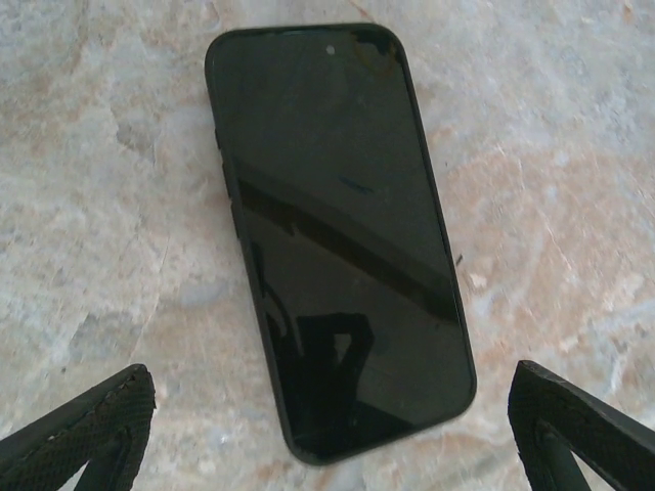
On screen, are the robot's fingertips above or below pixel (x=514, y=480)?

Above.

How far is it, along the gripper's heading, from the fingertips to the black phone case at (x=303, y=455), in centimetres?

1.7 centimeters.

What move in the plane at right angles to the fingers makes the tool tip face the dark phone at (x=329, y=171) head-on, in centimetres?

0.1 centimeters left, 3.2 centimeters up.

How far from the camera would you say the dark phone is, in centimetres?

13.9 centimeters.

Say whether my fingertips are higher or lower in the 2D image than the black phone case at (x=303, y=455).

Higher.

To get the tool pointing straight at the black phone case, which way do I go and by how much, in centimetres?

0.9 centimeters left, 5.0 centimeters down.

